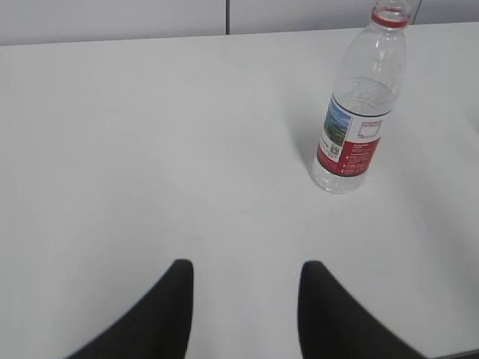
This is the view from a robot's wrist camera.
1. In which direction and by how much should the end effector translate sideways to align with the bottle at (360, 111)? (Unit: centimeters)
11 centimeters to the right.
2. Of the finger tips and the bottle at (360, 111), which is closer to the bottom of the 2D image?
The finger tips are closer to the bottom edge than the bottle at (360, 111).
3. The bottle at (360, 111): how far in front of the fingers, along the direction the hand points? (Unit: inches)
Still 10 inches.
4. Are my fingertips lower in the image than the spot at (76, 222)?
Yes.
